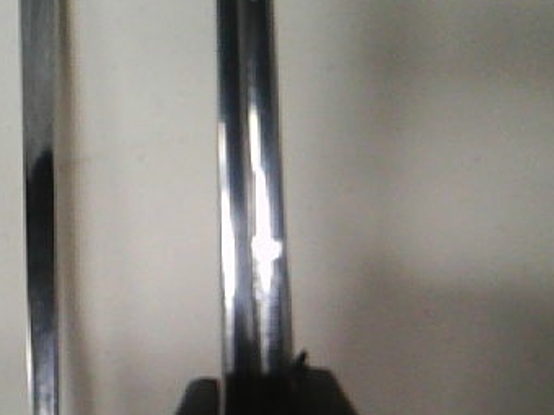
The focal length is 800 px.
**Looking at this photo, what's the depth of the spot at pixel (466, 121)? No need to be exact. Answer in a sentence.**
It's about 7 inches away.

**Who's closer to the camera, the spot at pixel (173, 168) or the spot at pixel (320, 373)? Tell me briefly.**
The spot at pixel (320, 373), it seems.

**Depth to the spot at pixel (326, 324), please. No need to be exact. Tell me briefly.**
Maybe 7 inches.

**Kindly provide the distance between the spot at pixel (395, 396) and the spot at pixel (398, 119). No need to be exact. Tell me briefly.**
Straight line: 2 inches.

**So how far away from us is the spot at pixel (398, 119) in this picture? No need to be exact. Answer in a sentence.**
That's 7 inches.

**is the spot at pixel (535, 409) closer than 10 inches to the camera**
yes

